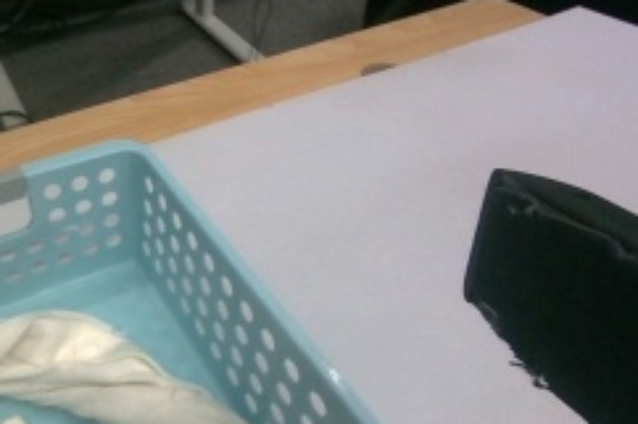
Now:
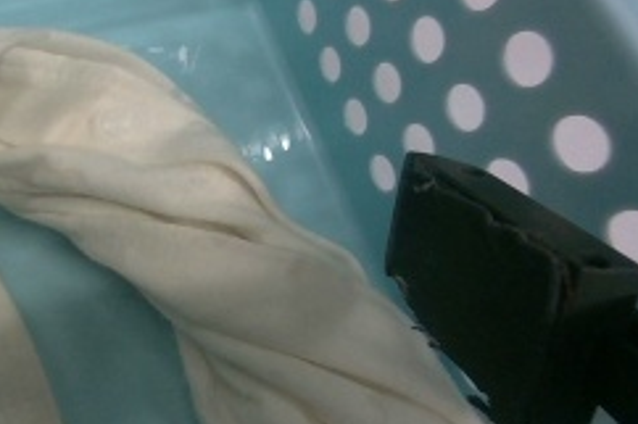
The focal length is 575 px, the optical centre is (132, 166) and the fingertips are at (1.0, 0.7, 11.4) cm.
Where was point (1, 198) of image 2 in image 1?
[37, 396]
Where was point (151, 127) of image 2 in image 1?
[102, 347]
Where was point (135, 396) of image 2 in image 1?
out of view
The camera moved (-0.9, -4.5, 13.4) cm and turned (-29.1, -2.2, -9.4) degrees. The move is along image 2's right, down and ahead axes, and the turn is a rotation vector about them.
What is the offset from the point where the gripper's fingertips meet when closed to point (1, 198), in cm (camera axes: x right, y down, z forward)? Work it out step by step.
Match in image 1: (37, 396)
Lens distortion: small
With the camera's turn undone = (37, 396) rotated by (29.1, 2.2, 9.4) degrees = (54, 78)
Parallax in y = 78 - 198 = -120 px
Pixels from centre = 78 - 166 = -88 px
Depth = (focal length × move down - pixels from centre × move ahead) / parallax = (575 × (-4.5) - (-88) × 13.4) / (-120) = (-2587.5 - (-1179.2)) / (-120) = -1408.3 / (-120) = 11.7 cm
Right of the camera = (x - centre x) × depth / focal length = (1 - 132) × 11.7 / 575 = -2.7 cm
Down from the camera = (y - centre y) × depth / focal length = (198 - 166) × 11.7 / 575 = 0.7 cm
Offset = (right, down, depth) - fingertips = (-2.7, 0.7, 11.7) - (1.0, 0.7, 11.4) = (-3.7, 0.0, 0.3) cm
If I closed now, would that point be between the fingertips? maybe
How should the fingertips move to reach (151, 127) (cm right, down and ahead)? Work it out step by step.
Match in image 1: (102, 347)
Lens distortion: small
With the camera's turn undone = (102, 347) rotated by (29.1, 2.2, 9.4) degrees = (121, 44)
Parallax in y = 44 - 127 = -83 px
Pixels from centre = 44 - 166 = -122 px
Depth = (focal length × move down - pixels from centre × move ahead) / parallax = (575 × (-4.5) - (-122) × 13.4) / (-83) = (-2587.5 - (-1634.8)) / (-83) = -952.7 / (-83) = 11.5 cm
Right of the camera = (x - centre x) × depth / focal length = (151 - 132) × 11.5 / 575 = 0.4 cm
Down from the camera = (y - centre y) × depth / focal length = (127 - 166) × 11.5 / 575 = -0.8 cm
Offset = (right, down, depth) - fingertips = (0.4, -0.8, 11.5) - (1.0, 0.7, 11.4) = (-0.6, -1.5, 0.1) cm
If I closed now, would that point be between the fingertips? maybe
